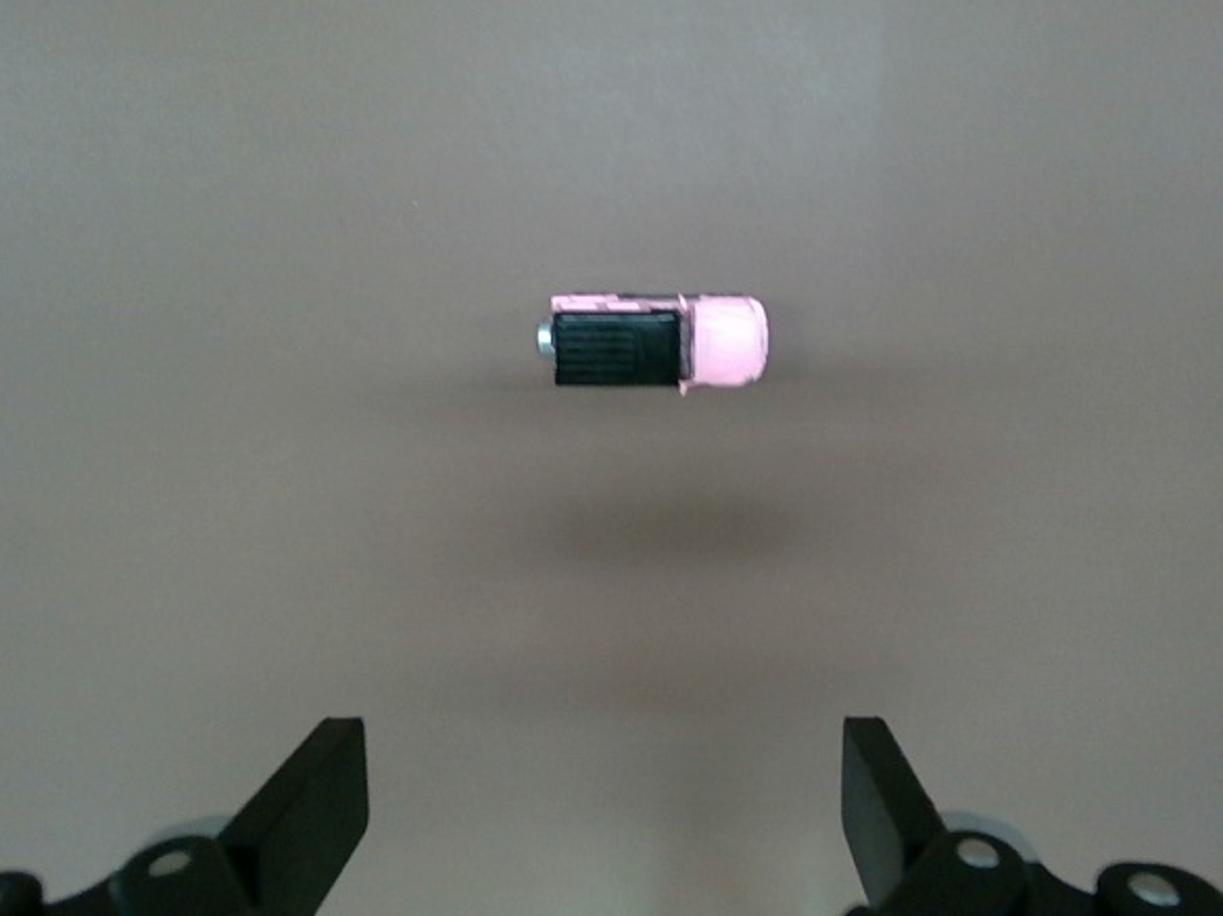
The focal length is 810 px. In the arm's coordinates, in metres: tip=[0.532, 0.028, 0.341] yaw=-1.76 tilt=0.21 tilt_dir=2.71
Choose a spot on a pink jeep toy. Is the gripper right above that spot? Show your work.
Pink jeep toy: at (664, 341)
Going straight down, the gripper lands at: (665, 379)
Error right in the picture ~ 0.000 m
Error up in the picture ~ 0.021 m
Picture right, in the arm's axes = (cos(yaw), sin(yaw)) = (cos(-1.76), sin(-1.76)) = (-0.188, -0.982)
Picture up, in the arm's axes = (-sin(yaw), cos(yaw)) = (0.982, -0.188)
Move = error right * picture right + error up * picture up = 0.000 * (-0.188, -0.982) + 0.021 * (0.982, -0.188) = (0.021, -0.004) m
Goal = tip + move = (0.532, 0.028) + (0.021, -0.004) = (0.553, 0.024) m
Distance to move = sqrt(0.021**2 + (-0.004)**2) = 0.021 m
Lined up (within 0.02 m)? 0.021 >= 0.02, so no
